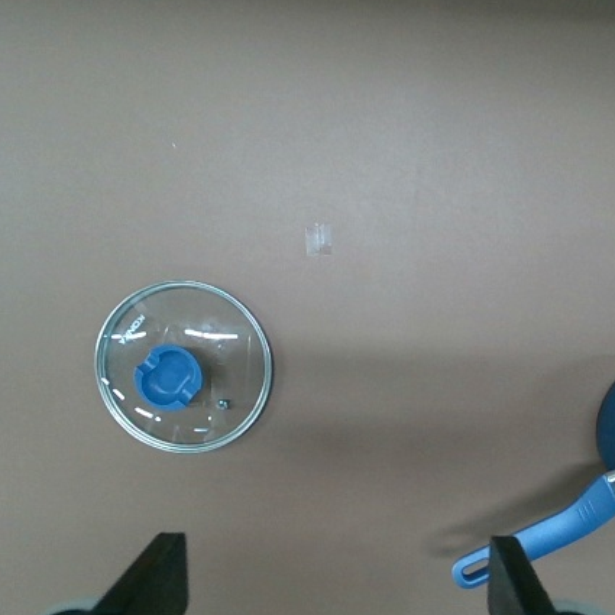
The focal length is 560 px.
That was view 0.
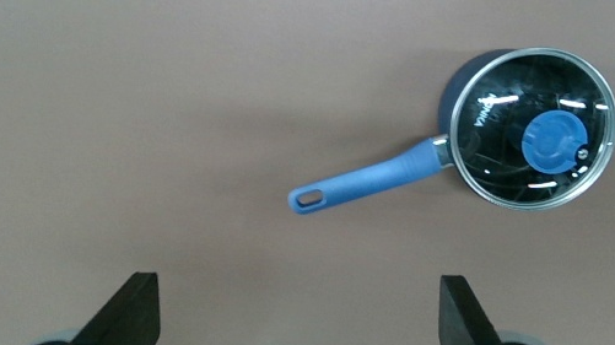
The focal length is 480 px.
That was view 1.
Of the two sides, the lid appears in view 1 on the right.
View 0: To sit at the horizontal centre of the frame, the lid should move right.
